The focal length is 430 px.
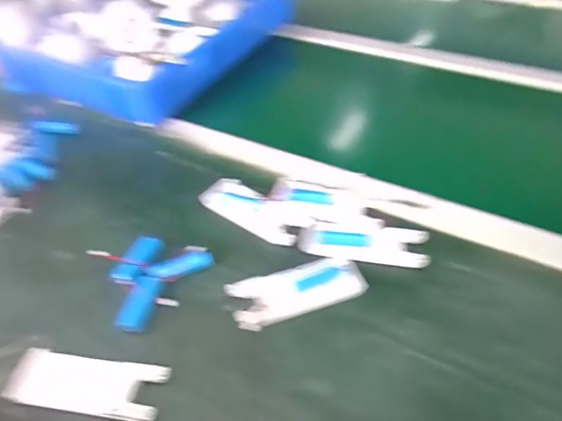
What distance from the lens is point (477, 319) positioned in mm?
360

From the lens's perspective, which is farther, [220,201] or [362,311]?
[220,201]

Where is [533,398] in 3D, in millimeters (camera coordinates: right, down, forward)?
(184, 138, 314)

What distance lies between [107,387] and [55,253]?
0.526ft

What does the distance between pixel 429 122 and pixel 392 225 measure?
0.944 metres

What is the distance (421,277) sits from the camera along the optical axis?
0.386m

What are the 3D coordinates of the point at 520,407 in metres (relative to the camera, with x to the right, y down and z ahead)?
(0.173, 0.143, 0.310)

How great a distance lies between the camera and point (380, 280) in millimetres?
388

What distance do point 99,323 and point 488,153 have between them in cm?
124.3

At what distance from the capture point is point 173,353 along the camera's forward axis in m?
0.347

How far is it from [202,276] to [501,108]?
3.747ft

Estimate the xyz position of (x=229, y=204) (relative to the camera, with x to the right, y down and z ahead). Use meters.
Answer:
(-0.054, -0.006, 0.454)

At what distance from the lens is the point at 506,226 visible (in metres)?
0.433

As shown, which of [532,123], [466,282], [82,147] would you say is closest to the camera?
[466,282]

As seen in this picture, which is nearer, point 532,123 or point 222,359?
point 222,359

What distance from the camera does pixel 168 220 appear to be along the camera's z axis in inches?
17.78

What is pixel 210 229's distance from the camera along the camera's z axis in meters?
0.441

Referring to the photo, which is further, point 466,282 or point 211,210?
point 211,210

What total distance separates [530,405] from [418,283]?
120mm

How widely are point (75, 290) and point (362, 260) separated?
10.25 inches

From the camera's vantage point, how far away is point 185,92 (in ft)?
2.151

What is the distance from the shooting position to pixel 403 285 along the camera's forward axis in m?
0.382

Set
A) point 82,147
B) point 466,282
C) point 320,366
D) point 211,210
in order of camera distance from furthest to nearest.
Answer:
point 82,147
point 211,210
point 466,282
point 320,366
